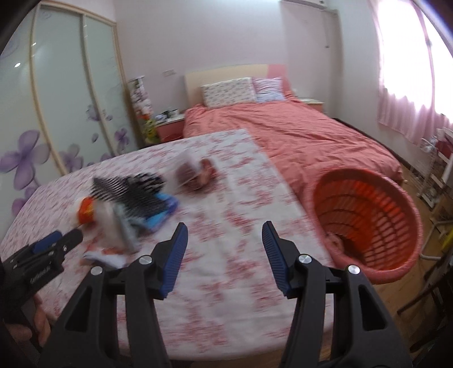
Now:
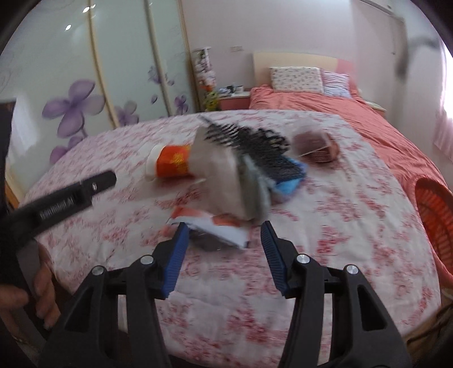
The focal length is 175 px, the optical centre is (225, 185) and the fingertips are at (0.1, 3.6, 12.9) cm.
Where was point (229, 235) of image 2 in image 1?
[112, 261]
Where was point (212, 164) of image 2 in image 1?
[99, 214]
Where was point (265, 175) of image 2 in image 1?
[134, 216]
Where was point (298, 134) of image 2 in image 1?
[178, 168]
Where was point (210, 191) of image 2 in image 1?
[103, 232]
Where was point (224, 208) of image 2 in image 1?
[112, 243]
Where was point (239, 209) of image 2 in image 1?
[119, 243]
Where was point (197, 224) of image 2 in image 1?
[93, 255]
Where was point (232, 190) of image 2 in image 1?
[112, 231]
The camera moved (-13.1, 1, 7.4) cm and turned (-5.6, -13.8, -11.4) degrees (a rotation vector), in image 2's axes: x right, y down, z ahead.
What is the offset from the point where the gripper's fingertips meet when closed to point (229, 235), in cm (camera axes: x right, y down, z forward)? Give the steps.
Same point in image 1: (112, 261)
Lens distortion: too large to triangulate
Depth: about 16.1 cm
Right of the camera: about 0.3 cm
Down from the camera: about 4.8 cm
Offset = (right, down, depth) - fingertips = (0.3, 4.8, 16.1) - (0.1, 3.6, 12.9) = (0.2, 1.2, 3.2) cm
If I closed now, would that point be between the fingertips? no
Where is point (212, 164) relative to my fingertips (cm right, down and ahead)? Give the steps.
Same point in image 1: (99, 214)
Lens distortion: too large to triangulate
Depth: about 19.0 cm
Right of the camera = (x - centre x) * depth / focal length = (212 - 225) * 19.0 / 175 = -1.4 cm
Down from the camera = (y - centre y) * depth / focal length = (164 - 185) * 19.0 / 175 = -2.3 cm
Offset = (right, down, depth) - fingertips = (-1.4, -2.3, 19.0) - (0.1, 3.6, 12.9) = (-1.5, -5.9, 6.1) cm
If I closed now, would that point be between the fingertips? no
